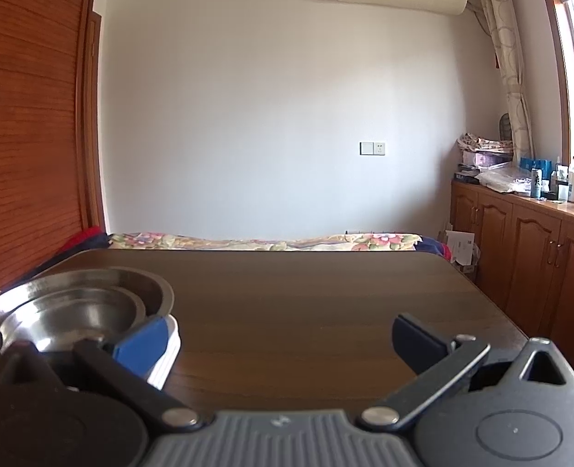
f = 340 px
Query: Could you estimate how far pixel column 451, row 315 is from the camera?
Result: 0.34 m
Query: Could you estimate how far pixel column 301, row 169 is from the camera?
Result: 2.21 m
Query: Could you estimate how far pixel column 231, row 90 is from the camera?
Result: 2.11 m
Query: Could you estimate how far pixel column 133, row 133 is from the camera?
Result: 2.20 m
